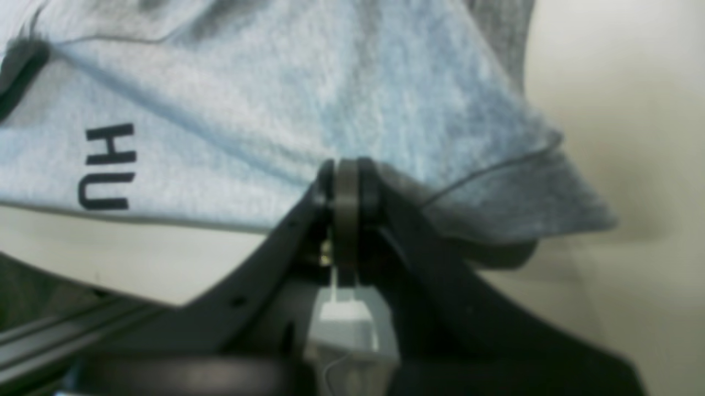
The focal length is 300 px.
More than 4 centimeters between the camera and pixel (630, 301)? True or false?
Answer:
True.
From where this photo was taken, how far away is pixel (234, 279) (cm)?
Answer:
About 6.6 centimeters.
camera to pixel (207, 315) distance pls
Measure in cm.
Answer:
About 5.6 centimeters.
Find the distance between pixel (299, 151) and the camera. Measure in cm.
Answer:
About 12.6 centimeters.
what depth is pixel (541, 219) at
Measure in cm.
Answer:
About 9.7 centimeters.
